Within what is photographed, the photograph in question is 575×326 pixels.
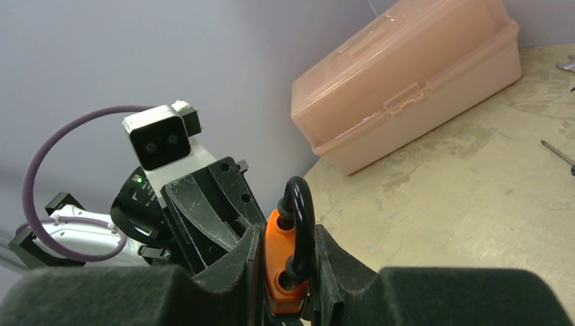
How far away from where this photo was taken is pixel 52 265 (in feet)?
1.36

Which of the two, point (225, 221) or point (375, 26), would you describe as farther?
point (375, 26)

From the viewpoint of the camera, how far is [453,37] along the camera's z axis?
0.50 meters

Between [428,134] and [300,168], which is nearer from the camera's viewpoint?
[428,134]

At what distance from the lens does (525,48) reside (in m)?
0.60

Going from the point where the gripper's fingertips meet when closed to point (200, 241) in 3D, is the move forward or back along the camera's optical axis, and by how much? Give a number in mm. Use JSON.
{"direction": "forward", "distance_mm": 66}

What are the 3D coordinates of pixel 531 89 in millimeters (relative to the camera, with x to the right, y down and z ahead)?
(428, -139, 522)

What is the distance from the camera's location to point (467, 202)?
0.46 m

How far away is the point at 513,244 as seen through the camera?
1.259ft

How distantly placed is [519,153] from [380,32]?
0.33m

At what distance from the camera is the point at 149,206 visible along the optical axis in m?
0.29

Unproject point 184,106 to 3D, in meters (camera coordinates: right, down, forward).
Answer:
(-0.090, -0.050, 0.244)

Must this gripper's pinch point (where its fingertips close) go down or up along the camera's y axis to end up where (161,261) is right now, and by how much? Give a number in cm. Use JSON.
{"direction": "down", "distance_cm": 8.2}

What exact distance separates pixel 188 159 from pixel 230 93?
514 mm

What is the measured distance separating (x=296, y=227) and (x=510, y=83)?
63.6 cm

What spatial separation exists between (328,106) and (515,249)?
14.76 inches

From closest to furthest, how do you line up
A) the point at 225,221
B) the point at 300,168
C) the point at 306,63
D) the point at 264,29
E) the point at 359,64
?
the point at 225,221 < the point at 359,64 < the point at 264,29 < the point at 306,63 < the point at 300,168

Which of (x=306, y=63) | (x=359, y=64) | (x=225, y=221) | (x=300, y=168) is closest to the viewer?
(x=225, y=221)

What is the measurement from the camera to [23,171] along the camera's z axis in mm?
595

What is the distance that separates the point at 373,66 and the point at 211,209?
17.14 inches

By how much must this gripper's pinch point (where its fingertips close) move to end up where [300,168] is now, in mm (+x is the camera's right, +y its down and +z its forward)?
(23, -23, 711)

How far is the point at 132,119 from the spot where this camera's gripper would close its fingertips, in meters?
0.16

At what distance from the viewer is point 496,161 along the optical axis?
47.6cm

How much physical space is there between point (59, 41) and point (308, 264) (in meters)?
0.72

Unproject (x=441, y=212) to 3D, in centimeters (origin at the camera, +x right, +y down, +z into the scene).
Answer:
(24.5, 7.4, 48.3)

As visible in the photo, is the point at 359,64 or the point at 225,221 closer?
the point at 225,221

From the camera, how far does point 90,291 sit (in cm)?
3.2
